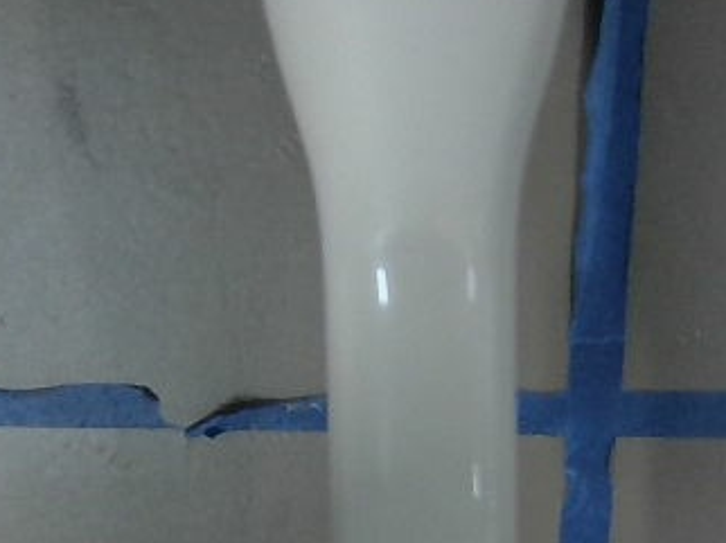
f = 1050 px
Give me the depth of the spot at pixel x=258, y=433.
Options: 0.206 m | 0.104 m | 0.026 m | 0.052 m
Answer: 0.206 m
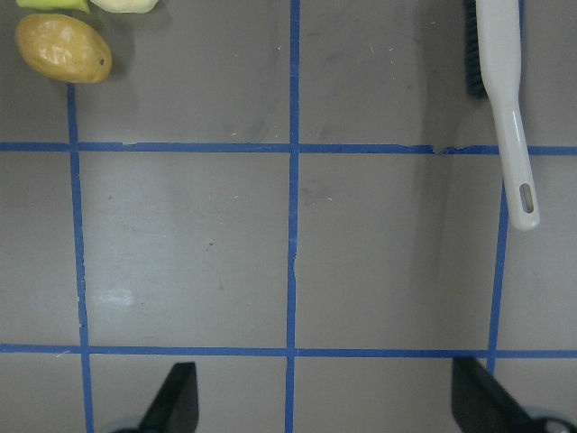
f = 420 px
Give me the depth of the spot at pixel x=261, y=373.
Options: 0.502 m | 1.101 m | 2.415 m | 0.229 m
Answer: 0.502 m
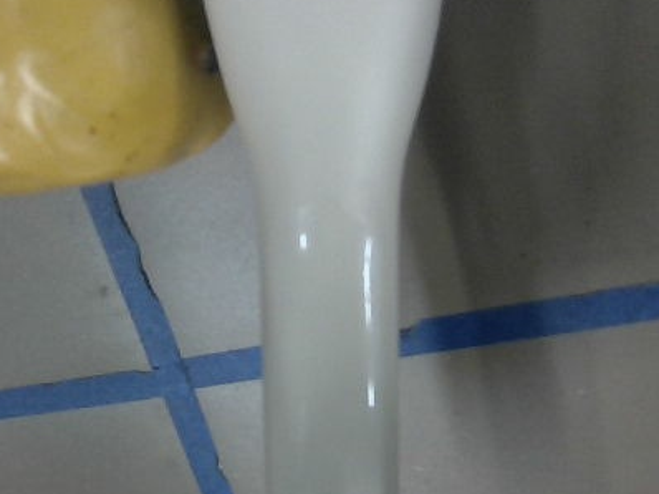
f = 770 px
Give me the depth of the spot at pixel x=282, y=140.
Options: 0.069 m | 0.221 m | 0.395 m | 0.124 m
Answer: 0.124 m
